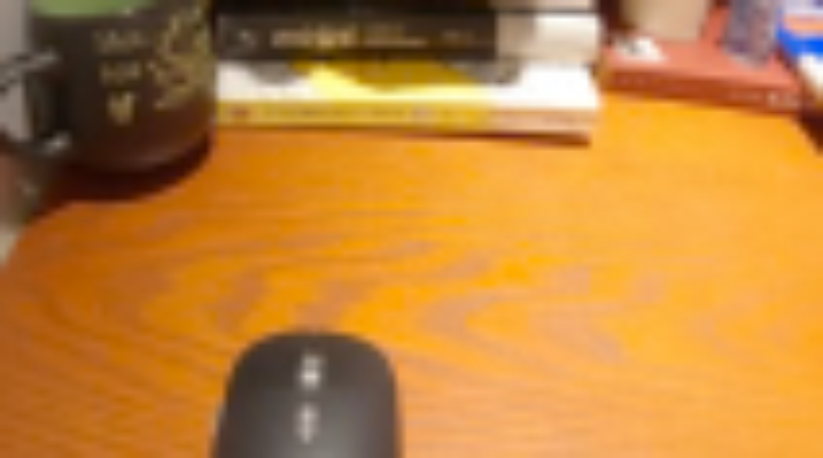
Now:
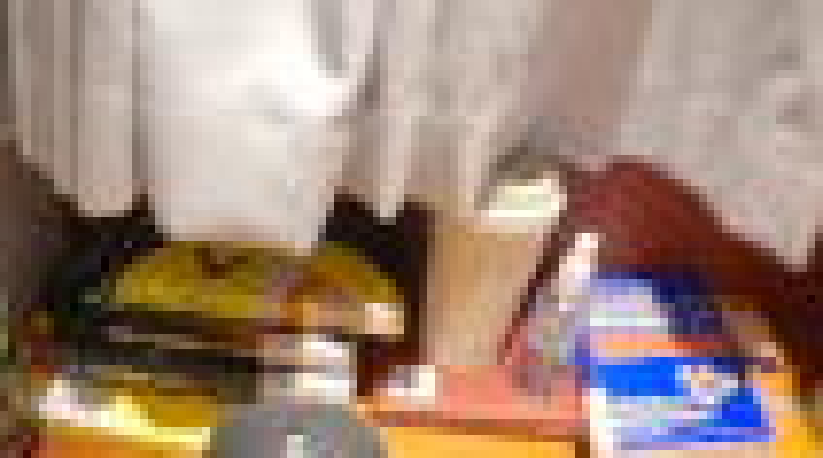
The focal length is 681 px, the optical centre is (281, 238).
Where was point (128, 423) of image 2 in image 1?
[335, 90]
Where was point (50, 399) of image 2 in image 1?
[224, 83]
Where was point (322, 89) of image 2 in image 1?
out of view
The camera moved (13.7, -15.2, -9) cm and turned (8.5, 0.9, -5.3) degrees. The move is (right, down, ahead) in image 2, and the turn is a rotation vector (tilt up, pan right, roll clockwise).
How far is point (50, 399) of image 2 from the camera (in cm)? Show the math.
Same point in image 1: (224, 83)
Lens distortion: too large to triangulate
Estimated depth ~ 47.3 cm
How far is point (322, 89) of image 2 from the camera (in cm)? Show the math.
Same point in image 1: out of view, so can't triangulate
Estimated depth ~ 30.9 cm
